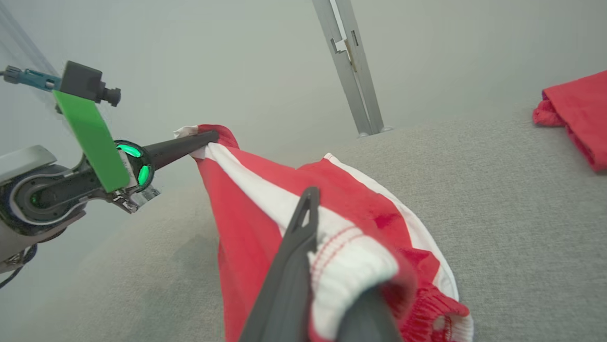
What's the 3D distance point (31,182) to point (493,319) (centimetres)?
About 33.3 cm
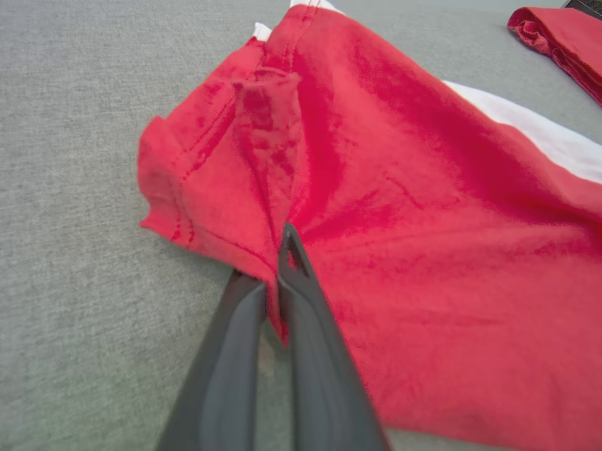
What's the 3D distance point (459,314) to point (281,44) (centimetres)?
About 14.1 cm
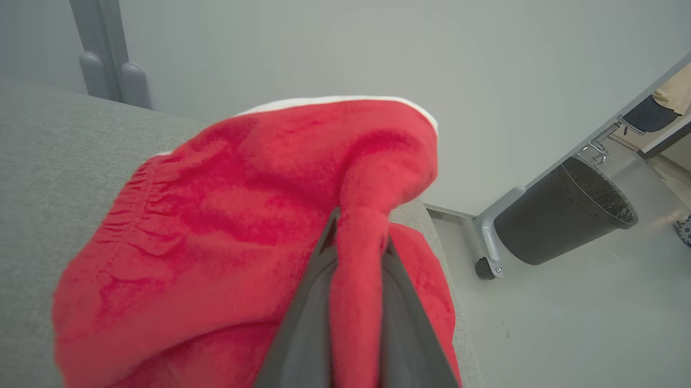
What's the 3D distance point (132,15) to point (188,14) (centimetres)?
About 9.1 cm
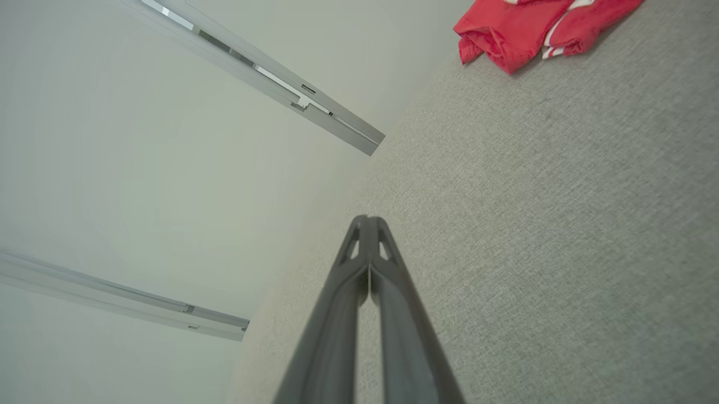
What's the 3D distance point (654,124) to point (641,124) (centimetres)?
About 0.6 cm
